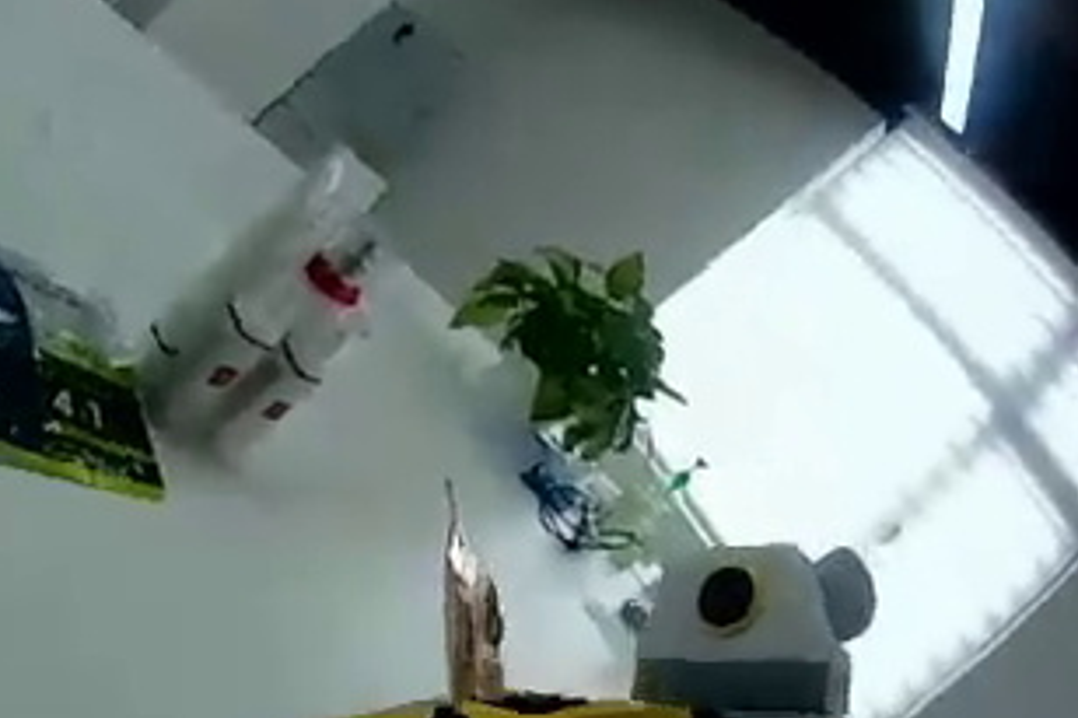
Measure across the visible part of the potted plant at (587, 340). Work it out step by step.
Actual size ≈ 31.2 cm
Endpoints: (527, 263), (640, 406)
Size in the image = √((640 − 527)² + (406 − 263)²) = 182 px
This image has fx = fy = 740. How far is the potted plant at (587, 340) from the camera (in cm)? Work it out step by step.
Depth = focal length × actual size / size in the image = 740 × 31.2 / 182 = 126.9 cm
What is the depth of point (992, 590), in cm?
191.3
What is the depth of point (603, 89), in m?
3.009
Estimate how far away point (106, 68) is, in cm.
74.6
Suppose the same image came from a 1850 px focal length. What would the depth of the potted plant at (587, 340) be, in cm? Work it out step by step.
Depth = focal length × actual size / size in the image = 1850 × 31.2 / 182 = 317.1 cm
